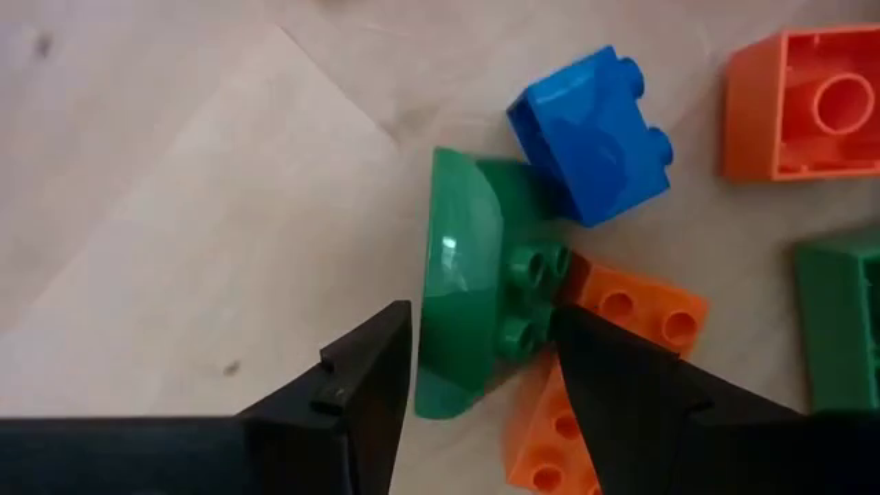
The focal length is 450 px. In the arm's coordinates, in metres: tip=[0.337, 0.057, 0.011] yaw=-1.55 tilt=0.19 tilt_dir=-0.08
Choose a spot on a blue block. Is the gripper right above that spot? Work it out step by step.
Blue block: at (591, 131)
Where the gripper would land: (484, 329)
Error right in the image ≈ 0.019 m
Error up in the image ≈ 0.046 m
Image right, in the arm's axes = (cos(yaw), sin(yaw)) = (cos(-1.55), sin(-1.55)) = (0.021, -1.000)
Image up, in the arm's axes = (-sin(yaw), cos(yaw)) = (1.000, 0.021)
Move = error right · image right + error up · image up = 0.019 · (0.021, -1.000) + 0.046 · (1.000, 0.021) = (0.046, -0.018) m
Target = tip + move = (0.337, 0.057) + (0.046, -0.018) = (0.383, 0.039) m
Distance to move = √(0.046² + (-0.018)²) = 0.049 m
Lined up (within 0.02 m)? 0.049 ≥ 0.02, so no
